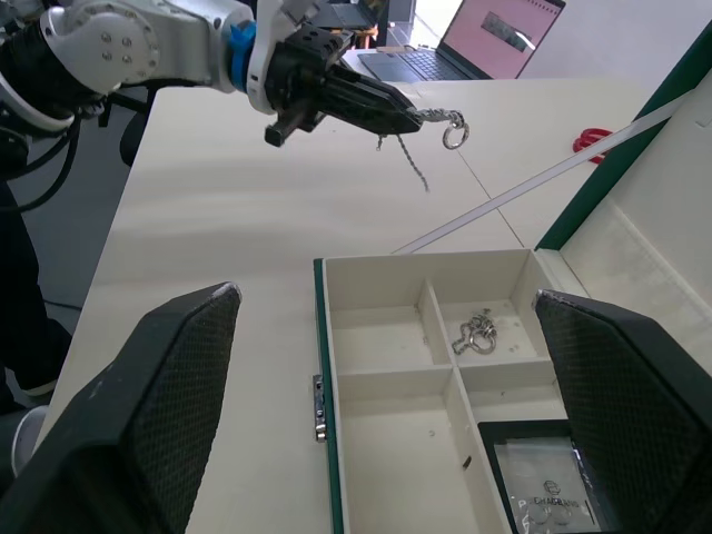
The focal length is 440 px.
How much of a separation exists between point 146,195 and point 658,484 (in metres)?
0.480

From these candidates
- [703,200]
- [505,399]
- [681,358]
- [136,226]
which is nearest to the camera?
[681,358]

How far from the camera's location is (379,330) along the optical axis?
0.332 metres

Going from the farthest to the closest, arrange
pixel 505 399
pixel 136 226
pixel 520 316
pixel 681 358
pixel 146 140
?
1. pixel 146 140
2. pixel 136 226
3. pixel 520 316
4. pixel 505 399
5. pixel 681 358

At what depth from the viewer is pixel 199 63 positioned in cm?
30.6

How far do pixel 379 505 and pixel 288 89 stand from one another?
27.0 cm

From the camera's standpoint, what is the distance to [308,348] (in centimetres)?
32.4

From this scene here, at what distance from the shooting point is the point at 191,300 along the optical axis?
0.271 feet

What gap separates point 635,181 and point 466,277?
0.129 metres

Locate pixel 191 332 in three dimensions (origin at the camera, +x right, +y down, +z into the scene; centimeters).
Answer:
(-2.8, 1.1, 7.4)

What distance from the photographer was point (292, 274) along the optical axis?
14.89 inches

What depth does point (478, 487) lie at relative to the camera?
0.240 metres

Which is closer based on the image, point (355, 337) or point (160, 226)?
point (355, 337)

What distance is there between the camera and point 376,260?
12.54 inches

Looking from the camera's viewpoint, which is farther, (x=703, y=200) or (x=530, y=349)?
(x=530, y=349)

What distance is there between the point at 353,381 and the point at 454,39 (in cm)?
108.4

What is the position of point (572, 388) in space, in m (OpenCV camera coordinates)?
(0.045, 0.025, 0.089)

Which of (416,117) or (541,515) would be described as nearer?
(541,515)

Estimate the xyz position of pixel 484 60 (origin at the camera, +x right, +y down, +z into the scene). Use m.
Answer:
(0.308, -0.488, 1.022)

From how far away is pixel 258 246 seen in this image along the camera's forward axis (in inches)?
15.86

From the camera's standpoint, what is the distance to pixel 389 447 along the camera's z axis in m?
0.270

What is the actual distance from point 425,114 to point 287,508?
0.266m

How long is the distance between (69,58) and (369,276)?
25.1 cm
